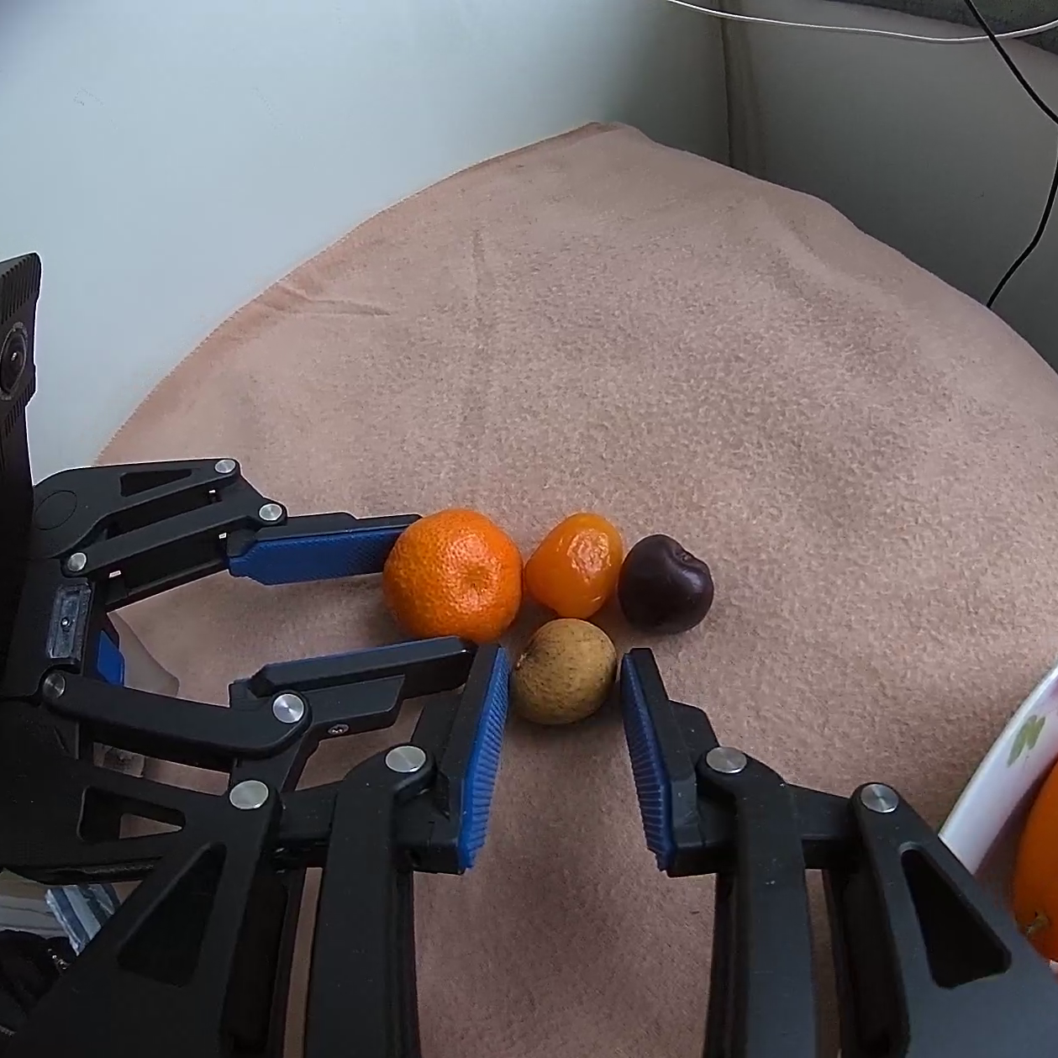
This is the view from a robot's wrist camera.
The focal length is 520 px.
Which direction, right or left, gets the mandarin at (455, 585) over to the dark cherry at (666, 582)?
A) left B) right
B
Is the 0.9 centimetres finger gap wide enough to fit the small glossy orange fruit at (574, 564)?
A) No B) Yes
A
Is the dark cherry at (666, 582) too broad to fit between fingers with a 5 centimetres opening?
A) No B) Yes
A
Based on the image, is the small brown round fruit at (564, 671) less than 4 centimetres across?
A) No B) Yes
B
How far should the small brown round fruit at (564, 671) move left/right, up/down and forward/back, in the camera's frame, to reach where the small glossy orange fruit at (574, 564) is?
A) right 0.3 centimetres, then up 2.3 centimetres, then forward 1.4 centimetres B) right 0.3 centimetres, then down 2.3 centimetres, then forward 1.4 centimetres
A
